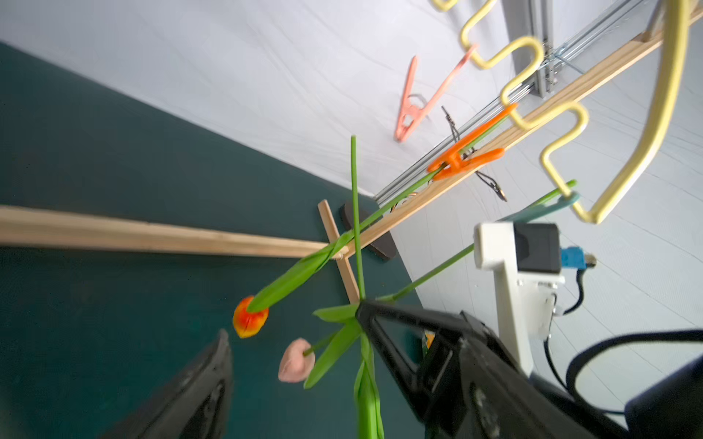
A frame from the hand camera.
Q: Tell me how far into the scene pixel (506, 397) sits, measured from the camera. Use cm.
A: 7.1 cm.
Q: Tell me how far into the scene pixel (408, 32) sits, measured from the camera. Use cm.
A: 47.0 cm.
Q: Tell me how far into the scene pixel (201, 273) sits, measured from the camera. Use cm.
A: 32.0 cm.
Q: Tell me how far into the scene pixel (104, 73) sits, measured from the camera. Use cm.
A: 36.0 cm.
